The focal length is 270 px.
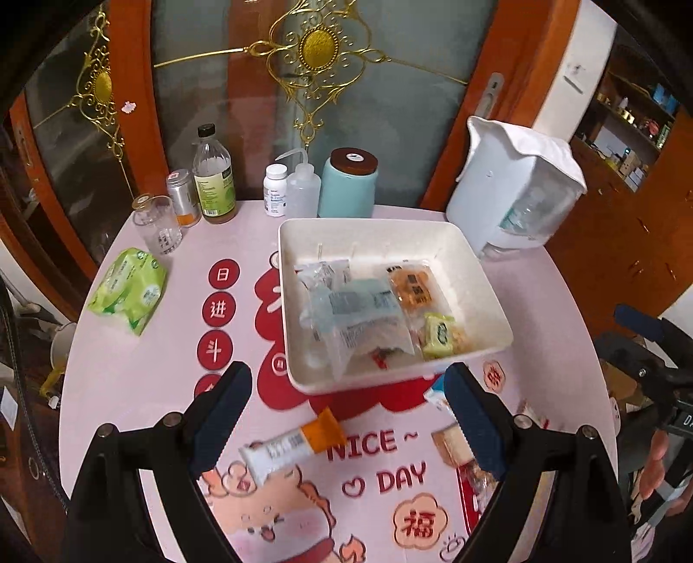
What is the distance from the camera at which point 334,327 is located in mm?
302

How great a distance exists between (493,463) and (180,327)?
0.406m

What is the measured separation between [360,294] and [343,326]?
59 millimetres

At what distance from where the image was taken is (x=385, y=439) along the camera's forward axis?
0.308 m

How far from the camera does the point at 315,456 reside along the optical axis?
0.283m

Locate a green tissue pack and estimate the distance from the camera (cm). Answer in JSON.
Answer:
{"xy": [130, 290], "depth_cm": 31.7}

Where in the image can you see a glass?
(156, 223)

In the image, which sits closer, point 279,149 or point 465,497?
point 465,497

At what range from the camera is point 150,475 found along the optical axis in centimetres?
21.6

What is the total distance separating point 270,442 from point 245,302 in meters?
0.207

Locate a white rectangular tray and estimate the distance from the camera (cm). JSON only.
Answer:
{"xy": [381, 228], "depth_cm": 42.2}

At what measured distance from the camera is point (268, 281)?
1.361 feet

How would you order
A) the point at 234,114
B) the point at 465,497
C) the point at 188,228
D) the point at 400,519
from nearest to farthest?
the point at 400,519
the point at 465,497
the point at 234,114
the point at 188,228

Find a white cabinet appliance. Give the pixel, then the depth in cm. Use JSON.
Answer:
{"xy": [518, 191], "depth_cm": 35.2}

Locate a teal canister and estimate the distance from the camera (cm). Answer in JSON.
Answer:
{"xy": [349, 182], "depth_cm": 42.1}

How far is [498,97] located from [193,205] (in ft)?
2.124

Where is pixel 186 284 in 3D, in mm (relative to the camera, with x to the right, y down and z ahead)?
(-261, -15, 385)

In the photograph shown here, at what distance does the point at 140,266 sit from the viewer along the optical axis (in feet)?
1.087

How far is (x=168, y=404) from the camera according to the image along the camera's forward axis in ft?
0.915

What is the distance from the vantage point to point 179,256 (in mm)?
413

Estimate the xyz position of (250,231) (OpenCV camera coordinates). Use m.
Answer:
(-0.175, -0.118, 0.470)

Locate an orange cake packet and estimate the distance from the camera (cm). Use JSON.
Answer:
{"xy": [412, 288], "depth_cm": 40.2}

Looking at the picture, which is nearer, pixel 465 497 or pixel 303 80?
pixel 465 497
